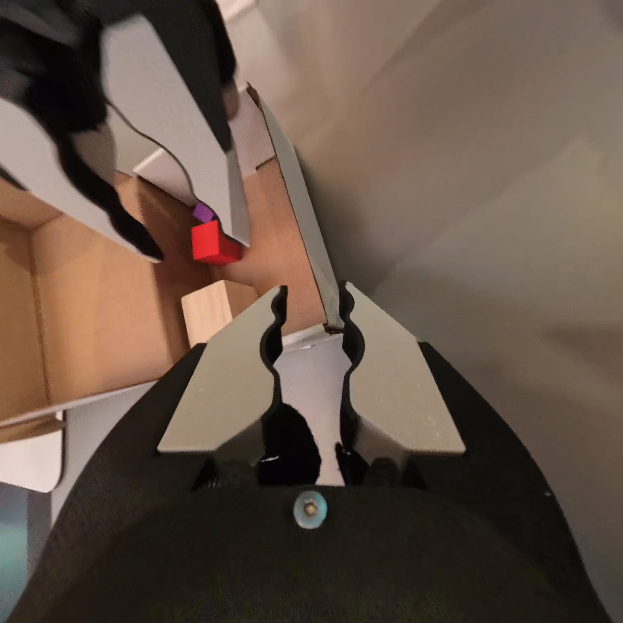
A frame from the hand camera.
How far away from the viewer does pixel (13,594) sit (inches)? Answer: about 12 in
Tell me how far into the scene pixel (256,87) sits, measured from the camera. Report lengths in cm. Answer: about 23 cm
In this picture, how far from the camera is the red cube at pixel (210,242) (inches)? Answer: about 8 in
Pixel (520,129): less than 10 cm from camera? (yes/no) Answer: no
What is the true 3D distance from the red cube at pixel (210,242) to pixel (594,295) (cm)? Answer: about 23 cm
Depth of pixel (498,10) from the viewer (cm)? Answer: about 17 cm
